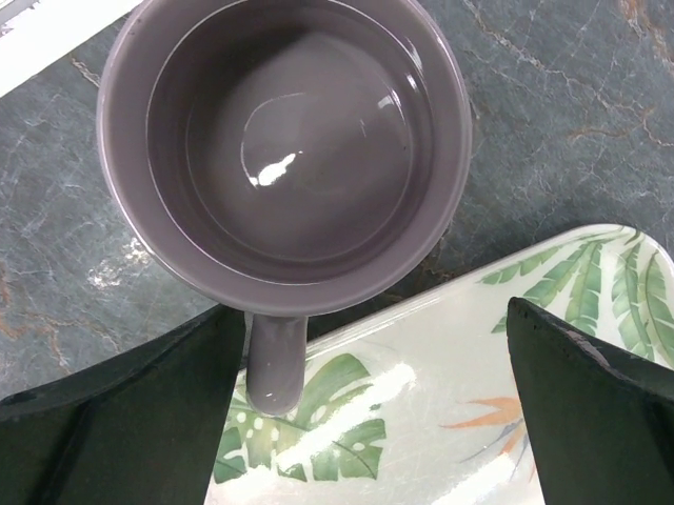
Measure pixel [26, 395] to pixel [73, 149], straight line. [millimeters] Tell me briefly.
Just about 135 mm.
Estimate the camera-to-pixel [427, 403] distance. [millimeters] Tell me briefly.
Depth: 213 mm.
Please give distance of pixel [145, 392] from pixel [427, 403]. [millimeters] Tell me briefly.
That's roughly 153 mm.
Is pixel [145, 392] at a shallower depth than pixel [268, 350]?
Yes
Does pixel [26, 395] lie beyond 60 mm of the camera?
Yes
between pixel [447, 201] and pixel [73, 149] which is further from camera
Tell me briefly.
Pixel [73, 149] is farther.
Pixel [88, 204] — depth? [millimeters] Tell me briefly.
The depth is 196 mm.
